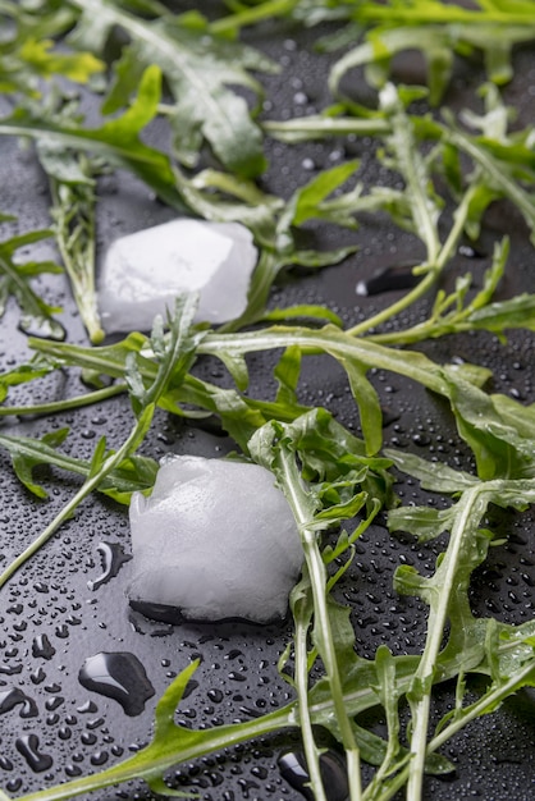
Not the length, the width: how wide is the frosty white crystal at x=214, y=541?
[A] 1.5 cm
[B] 3.1 cm
[C] 13.4 cm
[D] 6.4 cm
-> [B] 3.1 cm
Not the length, the width: how wide is the green stem at x=334, y=349? Give it in centimeters.
-> 0.4 cm
Give me the depth of the frosty white crystal at x=214, y=541.
[A] 63.5 cm
[B] 42.3 cm
[C] 18.8 cm
[D] 28.2 cm
-> [D] 28.2 cm
Which lies at the greater depth: the arugula leaf at x=74, y=227 or the leaf stem at x=306, y=710?
[A] the leaf stem
[B] the arugula leaf
-> [B] the arugula leaf
What's the camera depth reading for the green stem at x=334, y=349?
[A] 114.1 cm
[B] 59.2 cm
[C] 30.8 cm
-> [C] 30.8 cm
